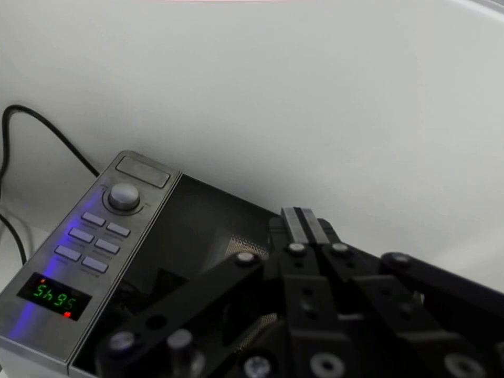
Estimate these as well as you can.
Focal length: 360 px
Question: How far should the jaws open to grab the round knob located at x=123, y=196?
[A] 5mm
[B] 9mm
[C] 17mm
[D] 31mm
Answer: D

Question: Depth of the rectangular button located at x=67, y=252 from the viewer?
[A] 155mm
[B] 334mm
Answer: B

